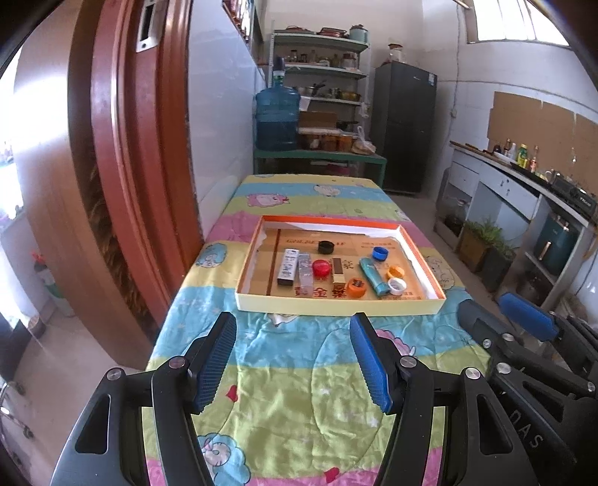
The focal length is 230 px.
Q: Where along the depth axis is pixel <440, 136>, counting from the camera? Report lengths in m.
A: I'd say 1.902 metres.
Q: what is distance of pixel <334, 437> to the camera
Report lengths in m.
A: It's roughly 0.169 metres from the lens.
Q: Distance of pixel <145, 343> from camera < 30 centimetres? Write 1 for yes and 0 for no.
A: 0
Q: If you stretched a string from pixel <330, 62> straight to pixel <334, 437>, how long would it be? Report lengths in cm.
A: Roughly 283.7 centimetres in a straight line.
